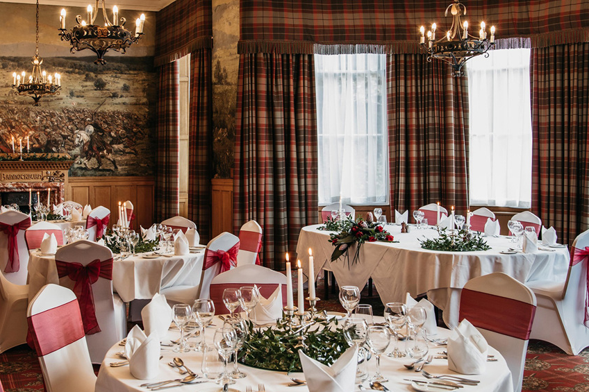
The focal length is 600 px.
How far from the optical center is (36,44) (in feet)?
33.5

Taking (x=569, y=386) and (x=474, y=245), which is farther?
(x=474, y=245)

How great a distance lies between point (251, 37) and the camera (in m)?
8.68

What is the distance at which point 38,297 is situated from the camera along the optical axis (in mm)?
2688

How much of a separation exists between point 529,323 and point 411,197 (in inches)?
246

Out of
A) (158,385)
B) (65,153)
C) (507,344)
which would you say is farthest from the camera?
(65,153)

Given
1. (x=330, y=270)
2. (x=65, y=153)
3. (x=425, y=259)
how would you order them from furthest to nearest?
(x=65, y=153) > (x=330, y=270) > (x=425, y=259)

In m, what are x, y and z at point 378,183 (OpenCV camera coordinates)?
(1.32, -0.20, 9.46)

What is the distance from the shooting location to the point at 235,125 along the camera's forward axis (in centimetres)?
907

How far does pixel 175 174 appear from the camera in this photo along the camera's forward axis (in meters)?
10.8

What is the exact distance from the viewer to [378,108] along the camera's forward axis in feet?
30.8

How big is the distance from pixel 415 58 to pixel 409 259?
457 centimetres

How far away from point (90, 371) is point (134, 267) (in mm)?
2162

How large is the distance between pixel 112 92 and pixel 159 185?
1917 millimetres

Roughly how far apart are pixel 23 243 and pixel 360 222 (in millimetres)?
3605

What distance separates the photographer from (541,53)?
322 inches

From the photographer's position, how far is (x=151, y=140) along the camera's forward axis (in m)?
11.4

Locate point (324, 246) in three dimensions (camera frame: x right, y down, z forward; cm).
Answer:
(32, 54, 643)

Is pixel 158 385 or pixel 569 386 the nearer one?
pixel 158 385

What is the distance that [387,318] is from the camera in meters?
2.53

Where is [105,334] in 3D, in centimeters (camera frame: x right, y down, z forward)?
(-141, 103, 447)

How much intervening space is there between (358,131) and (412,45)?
1.54 meters

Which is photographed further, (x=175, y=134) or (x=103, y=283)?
(x=175, y=134)
